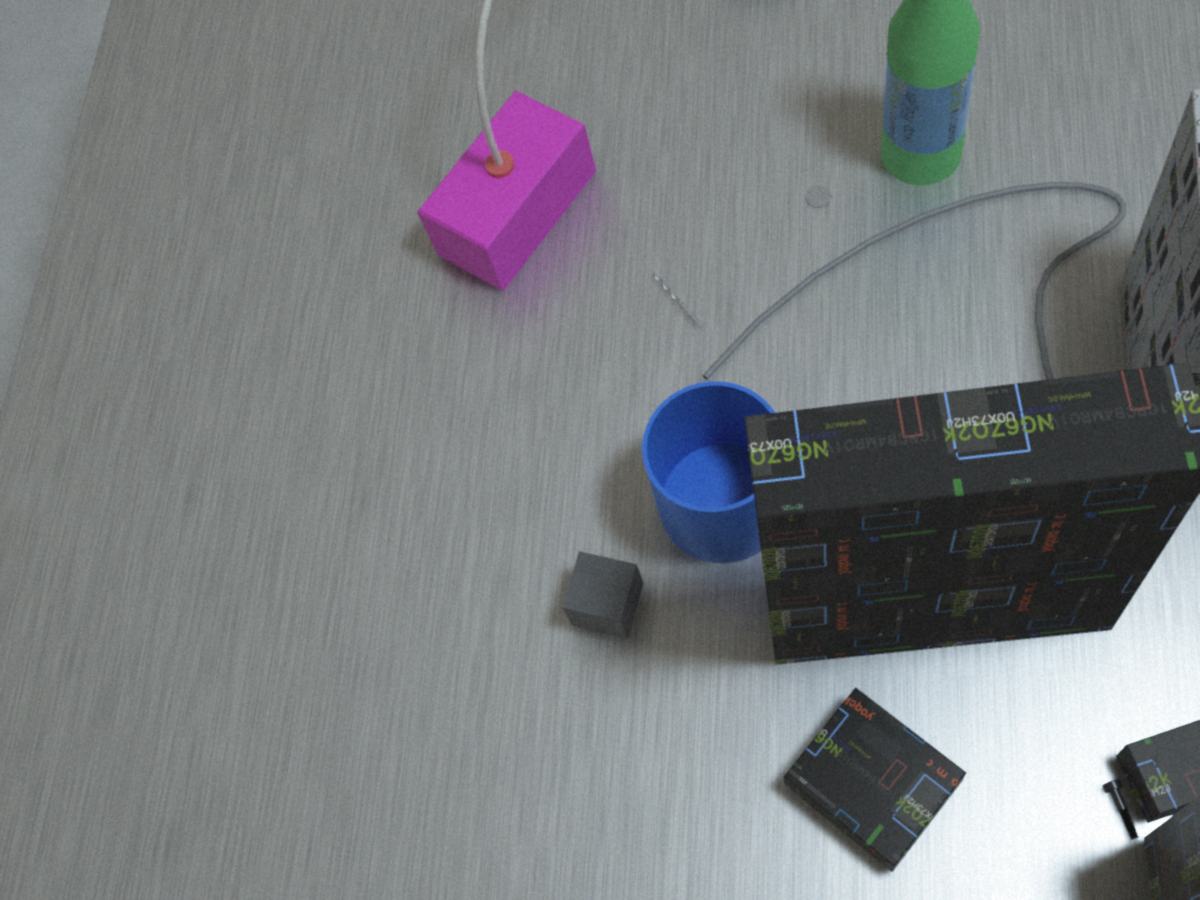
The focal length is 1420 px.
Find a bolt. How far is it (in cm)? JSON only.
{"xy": [1121, 806], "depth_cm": 85.8}
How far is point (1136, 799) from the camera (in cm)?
86.5
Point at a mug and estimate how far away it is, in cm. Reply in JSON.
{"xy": [705, 470], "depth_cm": 99.0}
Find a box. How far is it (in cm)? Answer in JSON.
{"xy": [874, 778], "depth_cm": 86.6}
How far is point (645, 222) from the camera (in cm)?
108.3
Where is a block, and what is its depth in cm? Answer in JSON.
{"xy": [603, 594], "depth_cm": 92.6}
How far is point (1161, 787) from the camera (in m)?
0.83
